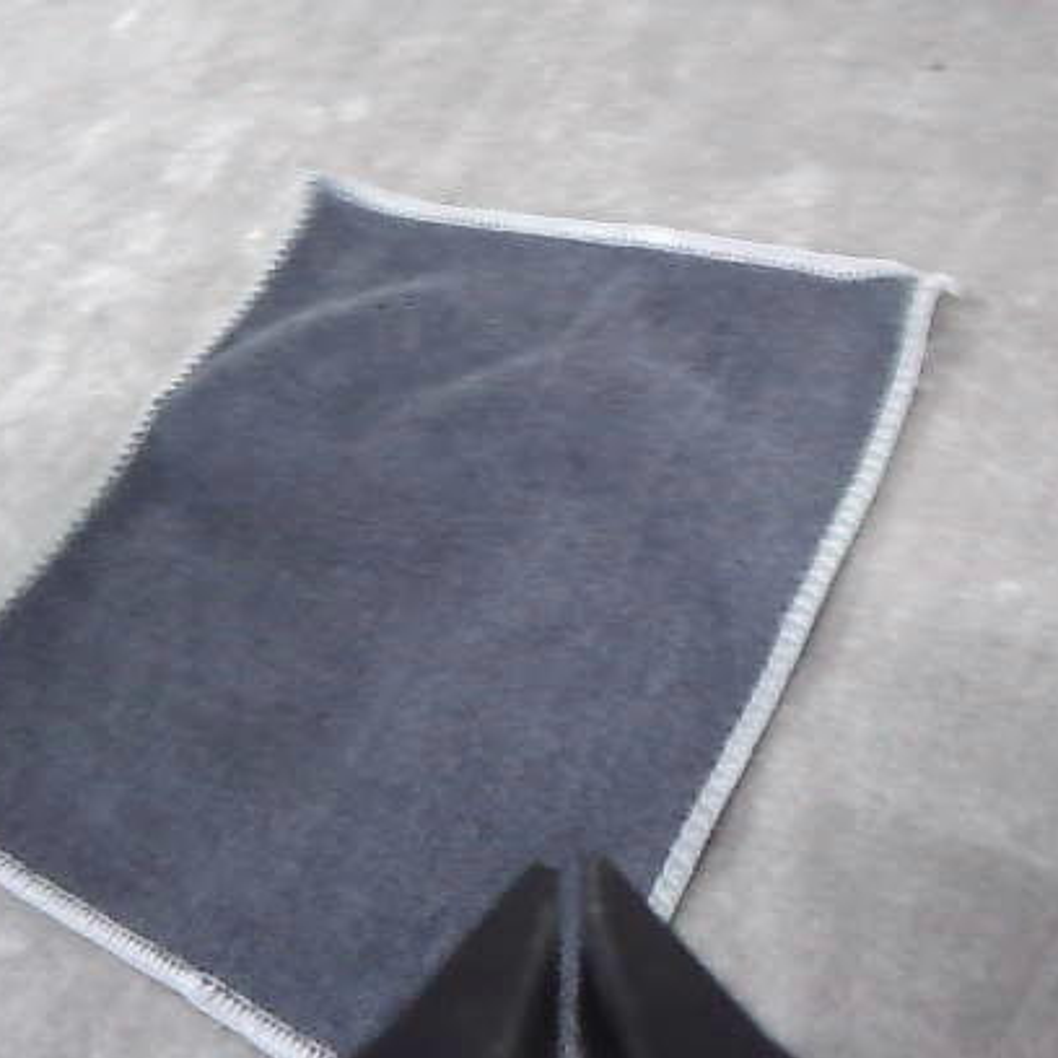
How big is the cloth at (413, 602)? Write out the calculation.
Actual size ≈ 25.0 cm
Endpoints: (170, 987), (651, 229)
Size in the image = √((651 - 170)² + (987 - 229)²) = 898 px
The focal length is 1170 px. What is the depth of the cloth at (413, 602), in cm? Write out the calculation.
Depth = focal length × actual size / size in the image = 1170 × 25.0 / 898 = 32.6 cm
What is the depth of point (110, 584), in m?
0.35
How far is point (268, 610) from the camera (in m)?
0.32
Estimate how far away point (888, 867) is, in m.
0.24
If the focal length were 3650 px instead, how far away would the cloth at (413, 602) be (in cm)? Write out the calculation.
Depth = focal length × actual size / size in the image = 3650 × 25.0 / 898 = 101.6 cm
